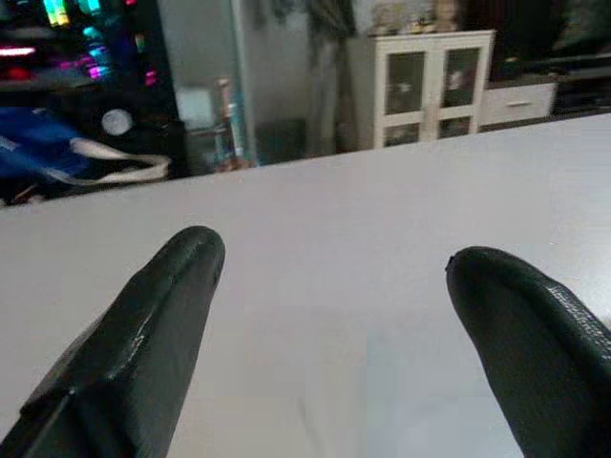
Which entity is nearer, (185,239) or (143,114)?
(185,239)

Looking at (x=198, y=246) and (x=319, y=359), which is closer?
(x=198, y=246)

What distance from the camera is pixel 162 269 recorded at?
0.08 m

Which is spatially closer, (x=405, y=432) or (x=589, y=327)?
(x=589, y=327)

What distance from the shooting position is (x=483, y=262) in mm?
90

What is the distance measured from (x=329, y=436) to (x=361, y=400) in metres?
0.03

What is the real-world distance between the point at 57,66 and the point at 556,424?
1197 millimetres

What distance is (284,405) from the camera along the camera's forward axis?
21.5cm

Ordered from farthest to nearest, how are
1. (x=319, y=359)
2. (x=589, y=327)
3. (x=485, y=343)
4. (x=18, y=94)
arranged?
1. (x=18, y=94)
2. (x=319, y=359)
3. (x=485, y=343)
4. (x=589, y=327)

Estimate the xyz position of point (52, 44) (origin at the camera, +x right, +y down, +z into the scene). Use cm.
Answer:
(-62.0, -44.4, 94.8)

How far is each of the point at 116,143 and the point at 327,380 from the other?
0.77 meters

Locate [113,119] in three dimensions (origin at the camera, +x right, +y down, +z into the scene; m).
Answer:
(-0.407, -0.224, 0.811)

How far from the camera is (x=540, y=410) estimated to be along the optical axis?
0.07m

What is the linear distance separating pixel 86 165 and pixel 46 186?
91 mm

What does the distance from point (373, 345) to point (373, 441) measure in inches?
2.56

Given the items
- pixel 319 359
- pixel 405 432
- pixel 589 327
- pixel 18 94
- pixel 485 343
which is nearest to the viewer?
pixel 589 327

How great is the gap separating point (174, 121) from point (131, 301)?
3.361 feet

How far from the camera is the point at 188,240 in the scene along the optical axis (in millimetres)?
90

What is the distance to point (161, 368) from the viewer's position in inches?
2.66

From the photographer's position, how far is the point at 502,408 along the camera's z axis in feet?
0.27

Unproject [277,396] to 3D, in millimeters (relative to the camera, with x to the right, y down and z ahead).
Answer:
(-18, 95, 220)

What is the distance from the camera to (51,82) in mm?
819

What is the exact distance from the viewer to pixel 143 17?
926 mm
